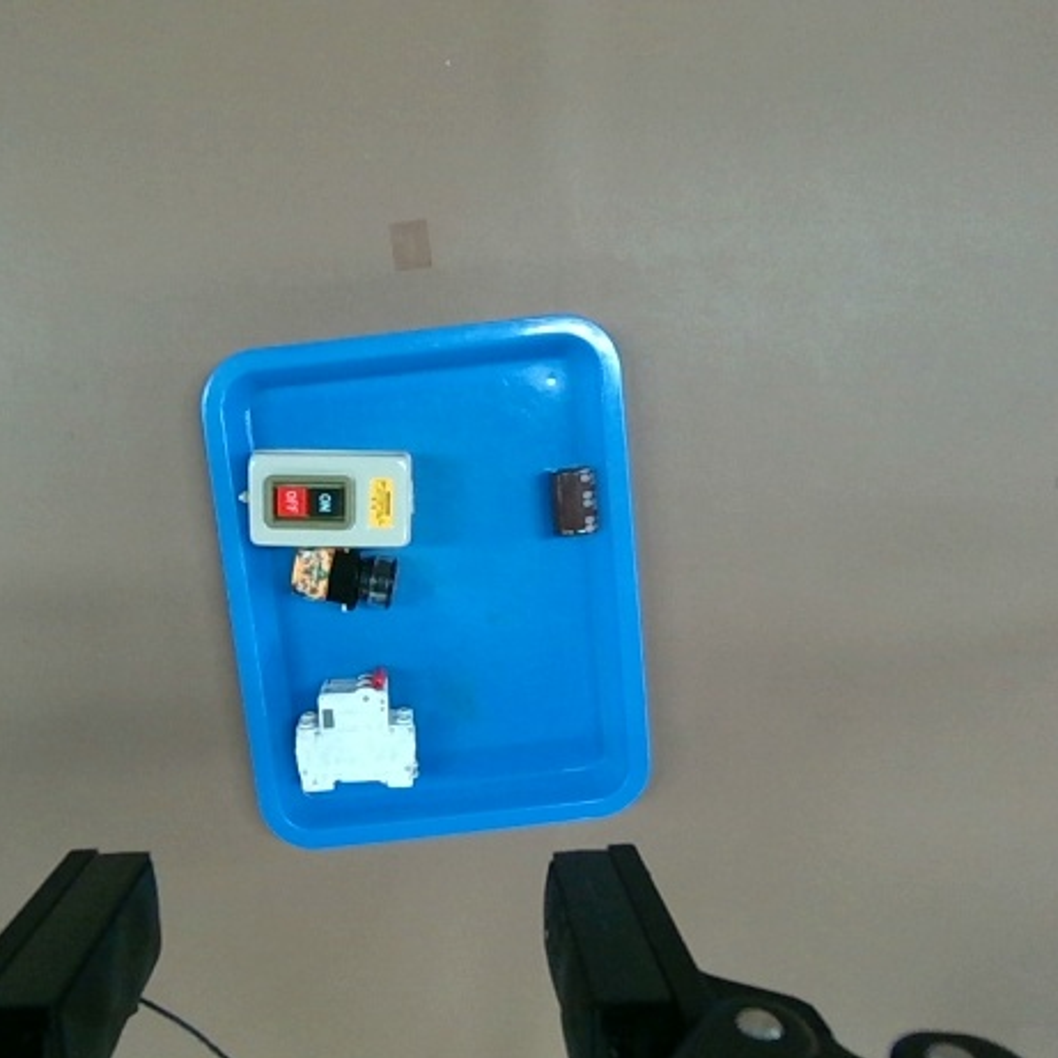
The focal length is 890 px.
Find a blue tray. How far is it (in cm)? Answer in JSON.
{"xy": [506, 641], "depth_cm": 61.1}
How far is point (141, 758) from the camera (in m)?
0.623
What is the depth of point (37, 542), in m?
0.598
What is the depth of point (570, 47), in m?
0.549
